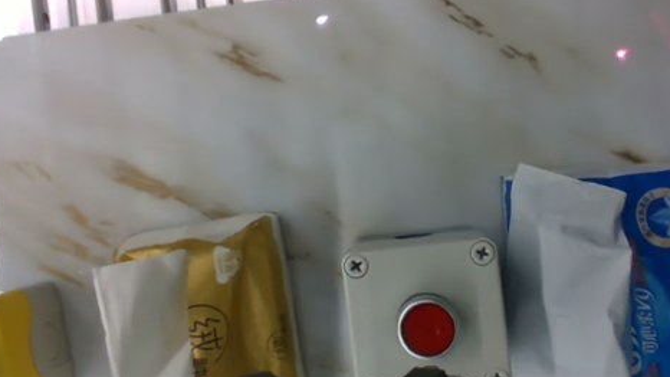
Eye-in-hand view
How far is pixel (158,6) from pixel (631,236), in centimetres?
30.1
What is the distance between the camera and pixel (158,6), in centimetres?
40.2
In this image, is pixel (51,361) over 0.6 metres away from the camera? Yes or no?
no
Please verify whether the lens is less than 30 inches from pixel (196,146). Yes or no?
yes
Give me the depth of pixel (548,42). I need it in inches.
15.0
